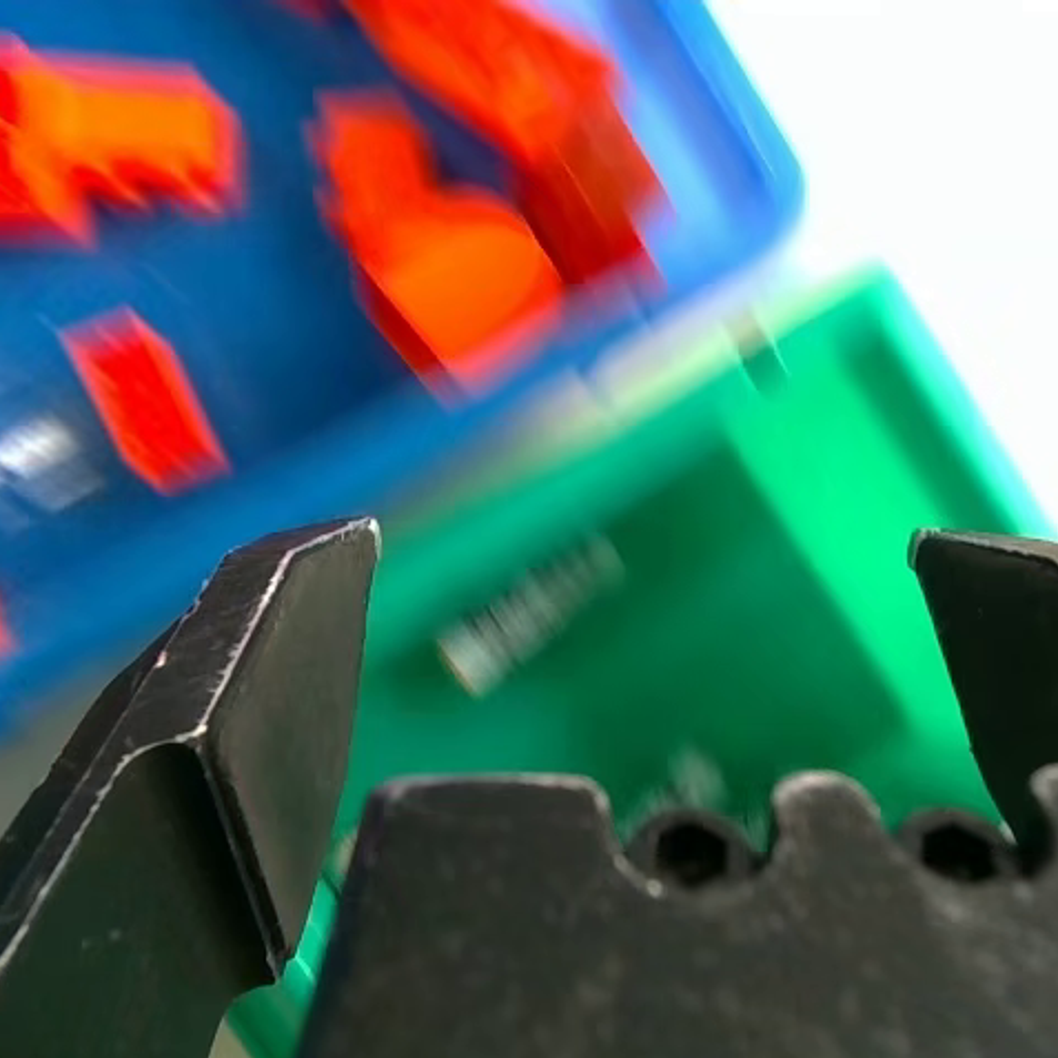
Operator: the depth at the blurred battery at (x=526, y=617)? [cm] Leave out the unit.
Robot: 19
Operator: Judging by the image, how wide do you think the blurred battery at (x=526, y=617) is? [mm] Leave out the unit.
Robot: 15
